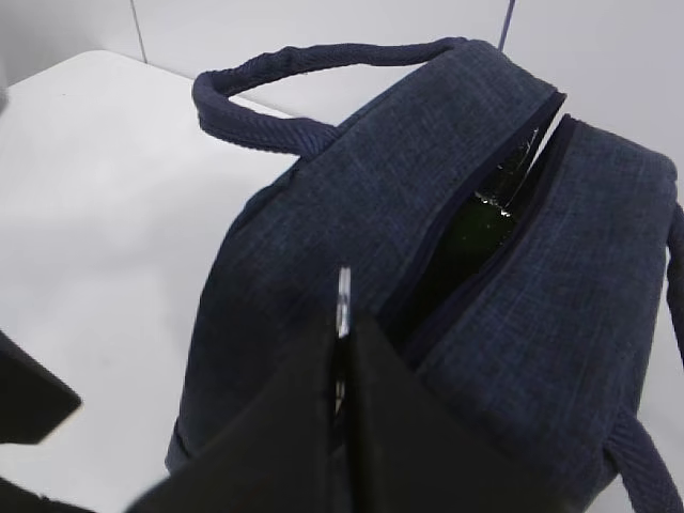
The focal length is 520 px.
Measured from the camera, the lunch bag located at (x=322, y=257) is 12 cm away.
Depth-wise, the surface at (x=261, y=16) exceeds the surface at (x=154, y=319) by 14 cm.
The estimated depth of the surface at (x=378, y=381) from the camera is 9 cm.
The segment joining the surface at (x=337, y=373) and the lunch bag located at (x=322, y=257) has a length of 3 cm.
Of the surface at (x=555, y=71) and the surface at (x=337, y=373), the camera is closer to the surface at (x=337, y=373).
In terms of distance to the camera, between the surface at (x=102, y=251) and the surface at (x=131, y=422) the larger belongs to the surface at (x=102, y=251).
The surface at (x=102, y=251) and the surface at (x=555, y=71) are 38 cm apart.
